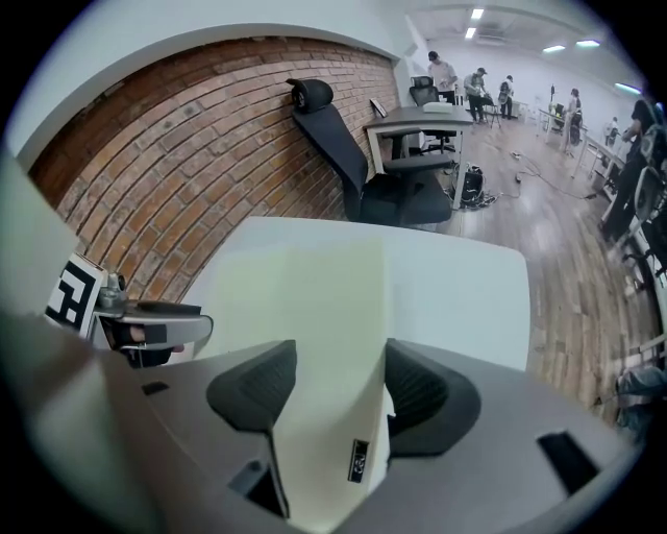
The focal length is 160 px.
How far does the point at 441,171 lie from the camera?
1608mm

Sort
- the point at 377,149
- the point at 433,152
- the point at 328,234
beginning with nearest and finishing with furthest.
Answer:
the point at 328,234 < the point at 377,149 < the point at 433,152

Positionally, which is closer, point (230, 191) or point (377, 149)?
point (230, 191)

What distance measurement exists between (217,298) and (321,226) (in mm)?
281

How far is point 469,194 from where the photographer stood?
114.6 cm

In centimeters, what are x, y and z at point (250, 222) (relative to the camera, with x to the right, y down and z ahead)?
(-31.5, -15.6, 53.6)

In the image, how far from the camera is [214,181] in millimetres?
442

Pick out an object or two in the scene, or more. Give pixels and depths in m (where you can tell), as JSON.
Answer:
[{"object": "brick wall", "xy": [208, 136]}, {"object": "black office chair", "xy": [344, 136], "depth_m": 0.713}, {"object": "board", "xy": [313, 302]}, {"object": "desk", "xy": [422, 120]}]

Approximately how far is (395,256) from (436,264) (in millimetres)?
70

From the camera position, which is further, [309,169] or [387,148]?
[387,148]

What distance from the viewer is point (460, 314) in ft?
0.595

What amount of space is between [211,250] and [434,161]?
851 mm

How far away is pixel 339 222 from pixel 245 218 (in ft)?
1.449

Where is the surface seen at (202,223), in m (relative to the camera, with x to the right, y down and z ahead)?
(-0.468, -0.145, 0.452)

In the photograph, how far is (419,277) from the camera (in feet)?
0.754

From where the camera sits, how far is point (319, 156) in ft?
2.605

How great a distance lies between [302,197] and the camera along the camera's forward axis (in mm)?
792

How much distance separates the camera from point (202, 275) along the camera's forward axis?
46.3 cm
